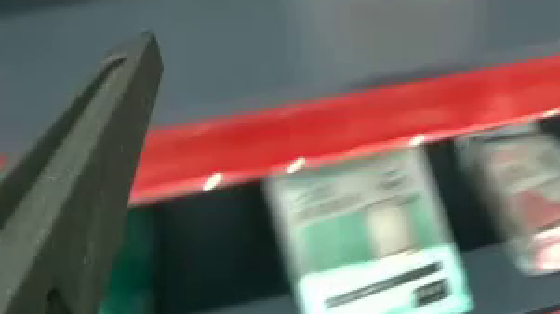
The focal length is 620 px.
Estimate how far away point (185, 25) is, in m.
0.42
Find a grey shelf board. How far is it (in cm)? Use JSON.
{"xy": [272, 43], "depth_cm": 39.9}
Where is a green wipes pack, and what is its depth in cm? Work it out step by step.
Location: (373, 257)
Opposite edges: (291, 273), (447, 228)
Size in pixels = sqrt((447 - 291)^2 + (273 - 228)^2) = 162 px
Real size ≈ 17.7 cm
Depth = focal length * real size / size in pixels = 620 * 17.7 / 162 = 67.7 cm
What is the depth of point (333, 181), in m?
0.69
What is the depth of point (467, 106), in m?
0.38
